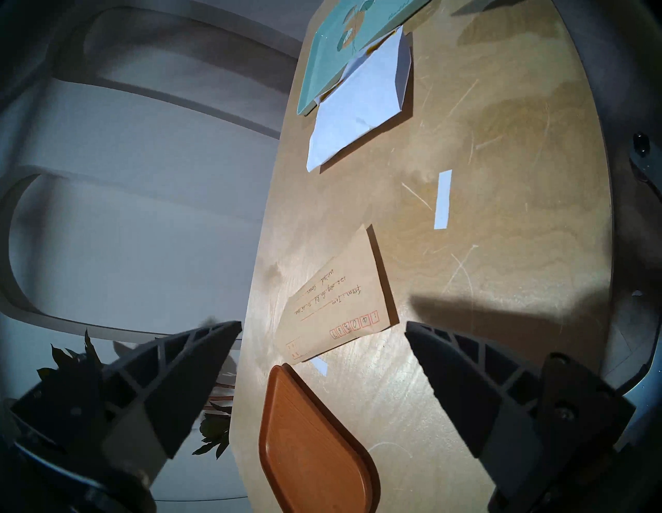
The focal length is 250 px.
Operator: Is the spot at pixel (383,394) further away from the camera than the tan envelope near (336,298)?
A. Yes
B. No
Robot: B
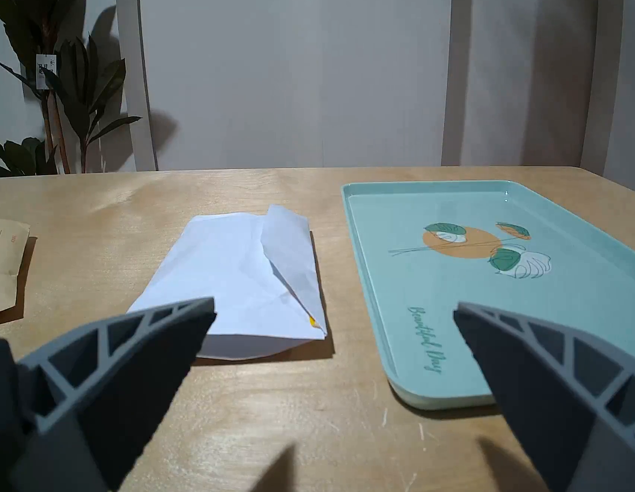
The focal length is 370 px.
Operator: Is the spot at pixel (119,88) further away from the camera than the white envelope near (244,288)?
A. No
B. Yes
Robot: B
